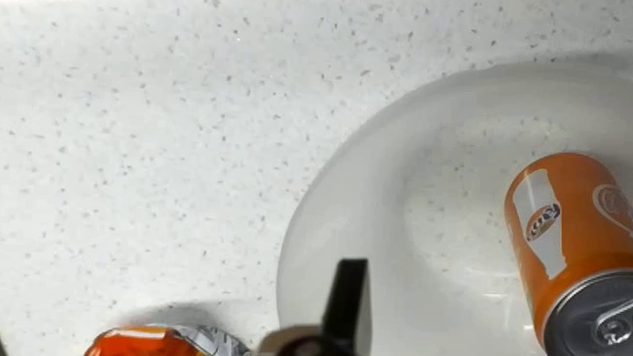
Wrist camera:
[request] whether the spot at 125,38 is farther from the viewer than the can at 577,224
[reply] yep
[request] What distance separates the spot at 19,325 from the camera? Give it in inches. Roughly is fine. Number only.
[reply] 16
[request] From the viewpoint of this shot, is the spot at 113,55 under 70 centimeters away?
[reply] yep
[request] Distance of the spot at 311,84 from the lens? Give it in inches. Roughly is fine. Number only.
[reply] 13
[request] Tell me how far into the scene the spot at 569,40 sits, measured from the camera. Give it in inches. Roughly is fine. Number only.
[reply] 11
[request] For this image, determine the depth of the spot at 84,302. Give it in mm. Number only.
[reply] 397
